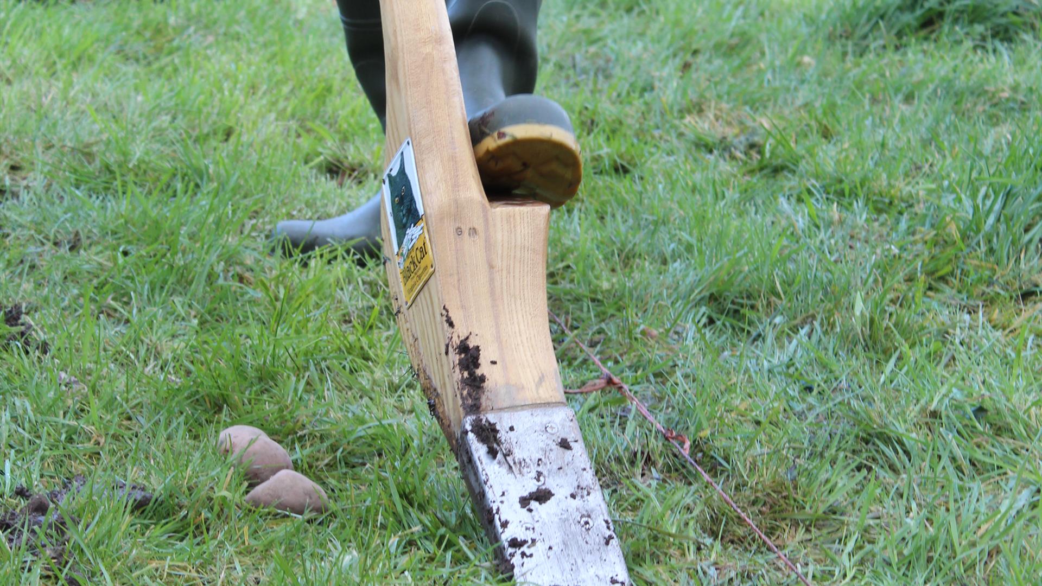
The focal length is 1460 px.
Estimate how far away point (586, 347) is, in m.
1.674
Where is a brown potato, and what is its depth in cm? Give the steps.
Pixel: (290, 493)
Edge pixels: (250, 491), (328, 499)
Span in the image = √((328 − 250)² + (499 − 491)²) = 78 px
Actual span ≈ 7.2 cm
Depth = focal length × actual span ÷ span in the image = 1460 × 7.2 ÷ 78 = 134.8 cm
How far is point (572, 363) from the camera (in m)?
1.641
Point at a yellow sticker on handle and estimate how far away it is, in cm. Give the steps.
Pixel: (407, 222)
Edge pixels: (405, 139), (412, 301)
Span in the image = √((412 − 405)² + (301 − 139)²) = 162 px
Actual span ≈ 15.1 cm
Depth = focal length × actual span ÷ span in the image = 1460 × 15.1 ÷ 162 = 136.1 cm
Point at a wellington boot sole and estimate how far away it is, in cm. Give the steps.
Pixel: (532, 161)
Edge pixels: (474, 152), (582, 171)
Span in the image = √((582 − 474)² + (171 − 152)²) = 110 px
Actual span ≈ 10.0 cm
Depth = focal length × actual span ÷ span in the image = 1460 × 10.0 ÷ 110 = 132.7 cm
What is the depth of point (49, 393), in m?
1.470
